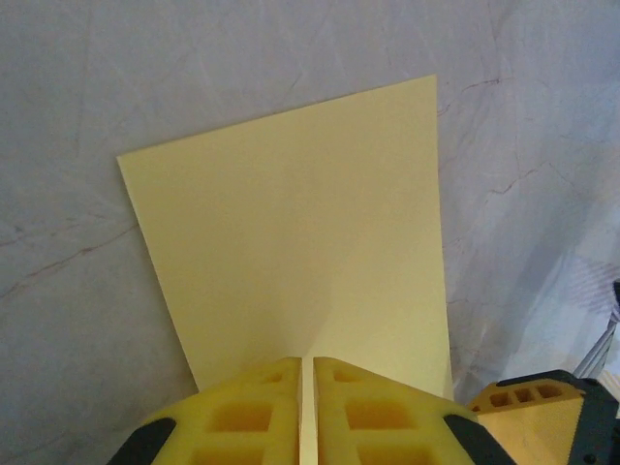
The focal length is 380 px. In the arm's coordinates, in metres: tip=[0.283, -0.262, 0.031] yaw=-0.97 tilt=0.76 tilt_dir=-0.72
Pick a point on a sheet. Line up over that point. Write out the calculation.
Sheet: at (300, 232)
Where the gripper would land: (278, 357)
Offset right in the image ~ 0.007 m
Offset up in the image ~ 0.034 m
Image right, in the arm's axes = (cos(yaw), sin(yaw)) = (cos(-0.97), sin(-0.97)) = (0.565, -0.825)
Image up, in the arm's axes = (-sin(yaw), cos(yaw)) = (0.825, 0.565)
Move = offset right * image right + offset up * image up = 0.007 * (0.565, -0.825) + 0.034 * (0.825, 0.565) = (0.032, 0.013) m
New position = tip + move = (0.283, -0.262) + (0.032, 0.013) = (0.315, -0.249) m
Length of the move = sqrt(0.032**2 + 0.013**2) = 0.035 m
Lined up already (within 0.02 m)? 0.035 >= 0.02, so no
